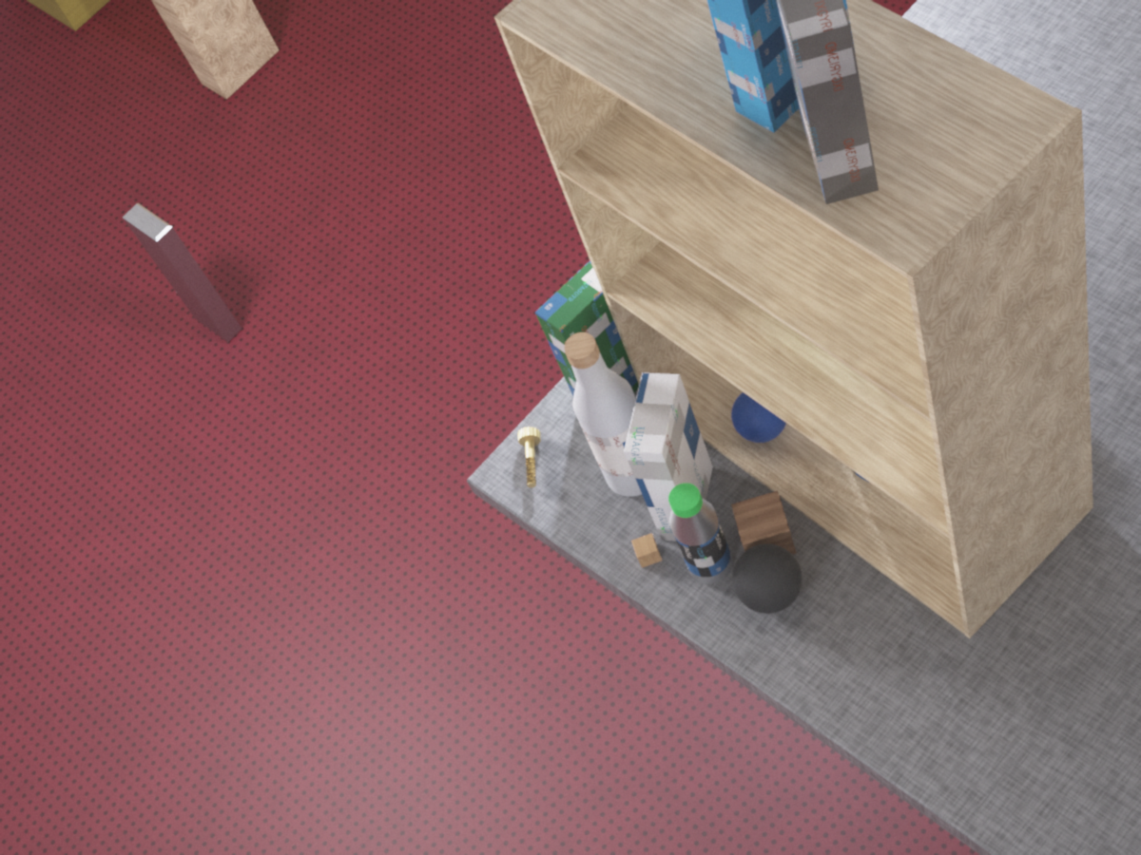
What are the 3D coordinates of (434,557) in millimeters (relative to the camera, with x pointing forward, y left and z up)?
(2911, 216, -205)

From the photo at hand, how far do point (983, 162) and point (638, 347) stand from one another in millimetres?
641

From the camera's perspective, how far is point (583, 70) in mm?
1430

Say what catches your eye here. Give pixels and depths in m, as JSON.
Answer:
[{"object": "bottle", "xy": [699, 535], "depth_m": 1.731}]

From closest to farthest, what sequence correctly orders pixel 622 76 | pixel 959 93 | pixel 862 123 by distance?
pixel 862 123
pixel 959 93
pixel 622 76

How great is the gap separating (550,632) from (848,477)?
1040mm

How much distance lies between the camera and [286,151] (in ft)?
11.40

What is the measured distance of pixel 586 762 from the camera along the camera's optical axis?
2.66 m

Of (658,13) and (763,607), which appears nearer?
(658,13)

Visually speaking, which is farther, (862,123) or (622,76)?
(622,76)

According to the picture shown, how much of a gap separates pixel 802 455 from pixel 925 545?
0.16 m

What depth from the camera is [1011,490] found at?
5.197 ft

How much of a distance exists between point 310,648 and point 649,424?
4.276ft

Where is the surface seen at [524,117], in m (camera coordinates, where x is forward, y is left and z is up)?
(3.370, 0.084, 0.568)

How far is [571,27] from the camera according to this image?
57.41 inches

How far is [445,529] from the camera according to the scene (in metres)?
2.93

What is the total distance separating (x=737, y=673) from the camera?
175.4 cm

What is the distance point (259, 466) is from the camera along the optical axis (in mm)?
3093
